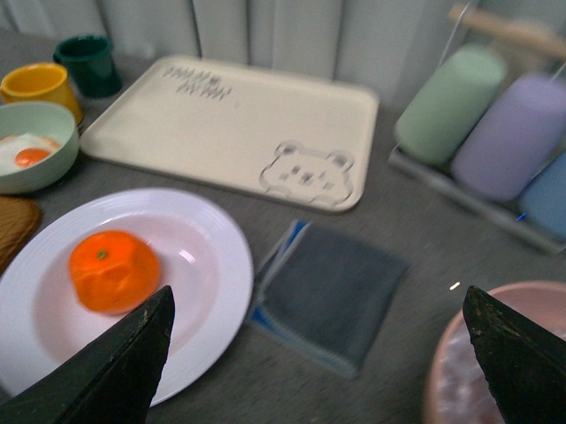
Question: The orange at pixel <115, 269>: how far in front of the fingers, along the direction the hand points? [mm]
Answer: approx. 154 millimetres

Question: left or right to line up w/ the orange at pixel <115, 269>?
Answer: left

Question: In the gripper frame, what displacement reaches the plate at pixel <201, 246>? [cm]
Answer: 9.3 centimetres to the left / 13.9 centimetres down / 22.2 centimetres forward

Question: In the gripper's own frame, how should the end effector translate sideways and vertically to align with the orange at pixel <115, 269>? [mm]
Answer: 149 millimetres to the left / 115 millimetres down

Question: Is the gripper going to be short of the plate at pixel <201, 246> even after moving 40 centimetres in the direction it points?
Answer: no

